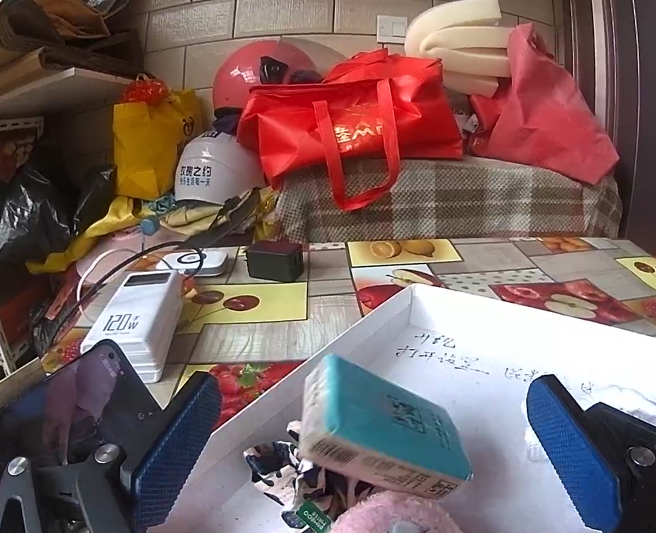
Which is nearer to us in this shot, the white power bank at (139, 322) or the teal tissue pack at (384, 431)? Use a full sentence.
Of the white power bank at (139, 322) and the teal tissue pack at (384, 431), nearest the camera position is the teal tissue pack.

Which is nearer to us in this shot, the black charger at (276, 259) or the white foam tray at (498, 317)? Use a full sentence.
Of the black charger at (276, 259) and the white foam tray at (498, 317), nearest the camera position is the white foam tray.

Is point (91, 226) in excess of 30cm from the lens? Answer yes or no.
Yes

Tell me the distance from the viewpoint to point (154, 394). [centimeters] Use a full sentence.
The z-distance from the camera to point (154, 394) is 25.2cm.

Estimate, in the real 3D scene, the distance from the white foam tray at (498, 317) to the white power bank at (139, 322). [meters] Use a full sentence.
The estimated distance from the white power bank at (139, 322) to the white foam tray at (498, 317) is 0.300m.

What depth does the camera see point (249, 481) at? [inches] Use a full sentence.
The distance from the camera to point (249, 481) is 6.8in.

